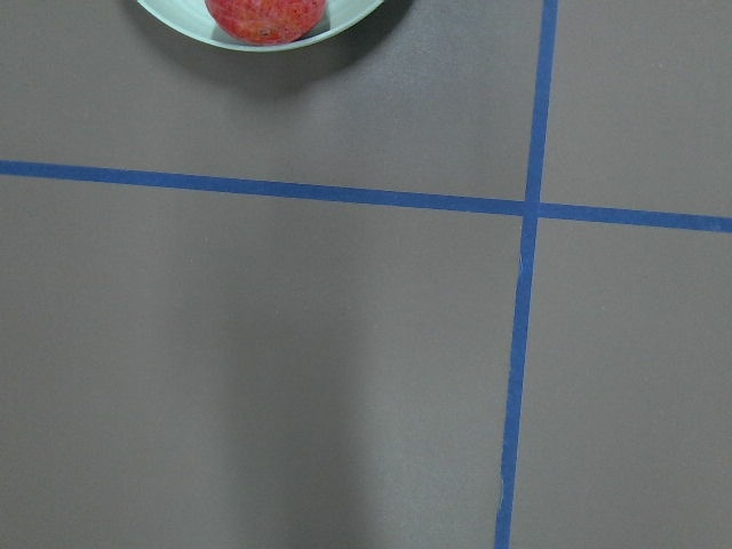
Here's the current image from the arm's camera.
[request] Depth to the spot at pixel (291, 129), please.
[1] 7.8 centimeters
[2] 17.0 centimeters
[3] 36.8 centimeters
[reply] [3]
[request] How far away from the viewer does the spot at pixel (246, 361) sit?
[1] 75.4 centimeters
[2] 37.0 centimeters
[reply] [2]
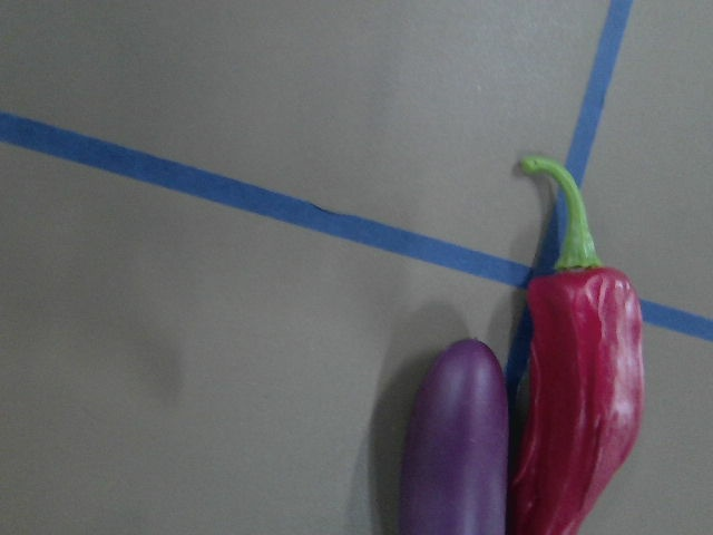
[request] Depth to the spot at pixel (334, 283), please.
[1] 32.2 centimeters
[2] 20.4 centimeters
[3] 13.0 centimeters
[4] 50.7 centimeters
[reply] [2]
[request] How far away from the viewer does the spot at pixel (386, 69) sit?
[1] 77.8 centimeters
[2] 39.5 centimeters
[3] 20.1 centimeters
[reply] [3]
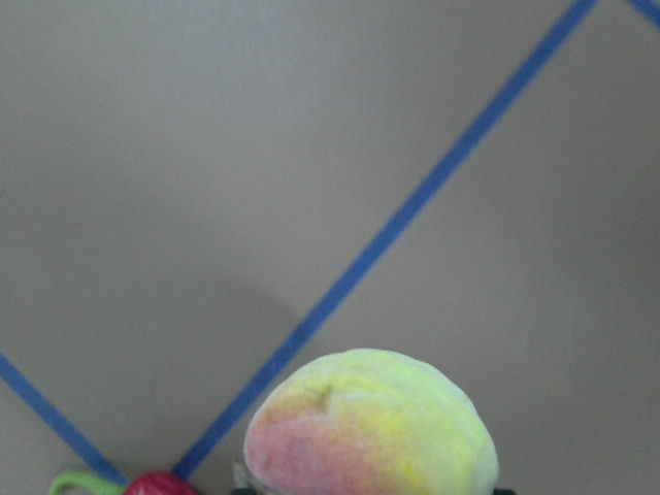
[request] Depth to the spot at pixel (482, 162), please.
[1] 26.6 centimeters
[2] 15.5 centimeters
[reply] [1]
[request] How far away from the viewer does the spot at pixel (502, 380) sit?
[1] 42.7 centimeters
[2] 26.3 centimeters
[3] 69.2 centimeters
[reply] [2]
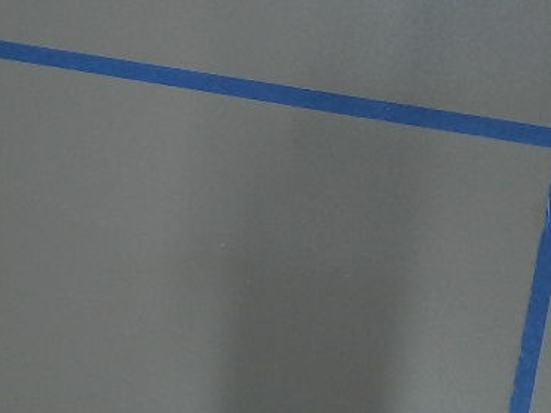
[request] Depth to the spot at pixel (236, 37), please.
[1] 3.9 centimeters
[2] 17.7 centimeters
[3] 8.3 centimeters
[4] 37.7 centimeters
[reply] [4]
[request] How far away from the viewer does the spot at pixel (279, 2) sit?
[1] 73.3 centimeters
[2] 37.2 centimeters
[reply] [2]
